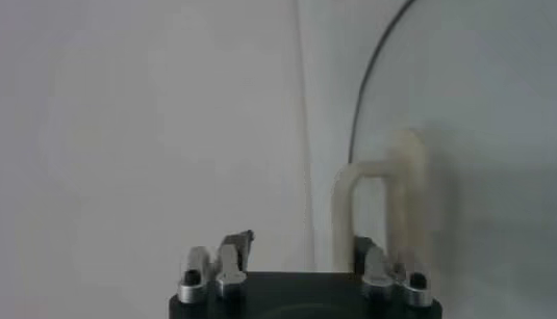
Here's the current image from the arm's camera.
Does the camera see the point at (429,203) from a shorter distance than the point at (62,316)?
(A) No
(B) Yes

B

Which sits closer to the camera, the point at (529,206) or the point at (43,318), in this frame?
(A) the point at (529,206)
(B) the point at (43,318)

A

Depth to the point at (55,259), please.
(A) 124 mm
(B) 473 mm
(C) 242 mm
(D) 63 mm

B

What's the z-distance of the point at (159,54) from the camera?
(A) 83 mm
(B) 149 mm
(C) 485 mm
(D) 269 mm

C

What's the camera depth reading for the point at (270,226)?
(A) 497 mm
(B) 1855 mm
(C) 1196 mm
(D) 771 mm

A

